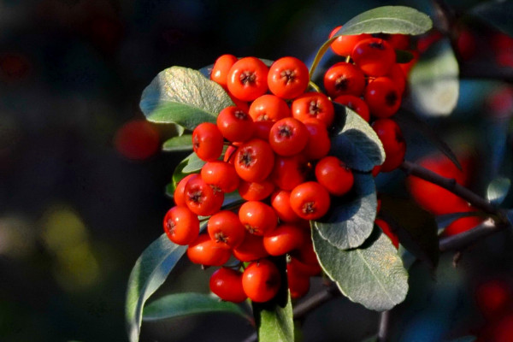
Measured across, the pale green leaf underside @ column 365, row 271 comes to 0.012 m.
